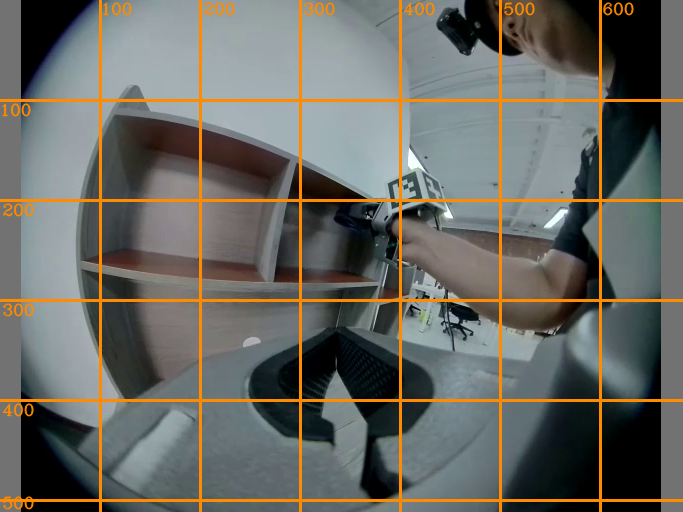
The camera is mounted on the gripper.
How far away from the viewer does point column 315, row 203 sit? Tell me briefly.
Roughly 0.415 m from the viewpoint.
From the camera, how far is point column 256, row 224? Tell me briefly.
The camera is 0.319 m from point column 256, row 224.
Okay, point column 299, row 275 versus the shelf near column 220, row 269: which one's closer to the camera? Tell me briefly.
The nearer one is the shelf near column 220, row 269.
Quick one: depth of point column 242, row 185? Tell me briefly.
0.284 m or so.
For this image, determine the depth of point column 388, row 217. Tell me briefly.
The depth is 0.237 m.
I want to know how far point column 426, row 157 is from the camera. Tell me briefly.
Maybe 2.157 m.
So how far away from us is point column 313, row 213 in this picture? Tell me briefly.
It's about 0.416 m away.
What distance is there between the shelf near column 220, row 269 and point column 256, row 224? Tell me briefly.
Approximately 0.134 m.
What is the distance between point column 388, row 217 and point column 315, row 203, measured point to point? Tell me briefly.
roughly 0.246 m
